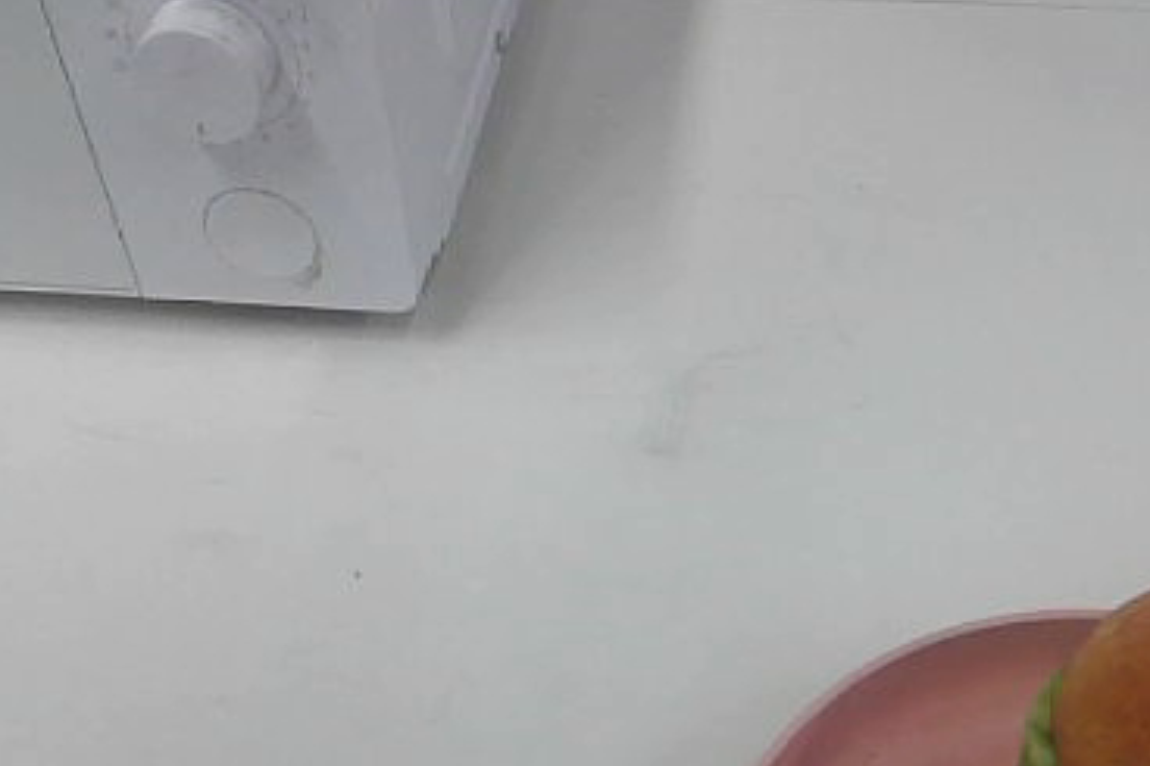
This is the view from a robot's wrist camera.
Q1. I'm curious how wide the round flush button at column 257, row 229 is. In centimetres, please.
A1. approx. 3.6 cm

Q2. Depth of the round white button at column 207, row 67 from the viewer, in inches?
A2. approx. 17.1 in

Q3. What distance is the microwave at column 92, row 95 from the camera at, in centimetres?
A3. approx. 46.2 cm

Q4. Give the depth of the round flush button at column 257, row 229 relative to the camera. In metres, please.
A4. approx. 0.495 m

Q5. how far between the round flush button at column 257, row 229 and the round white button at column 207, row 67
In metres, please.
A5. approx. 0.069 m

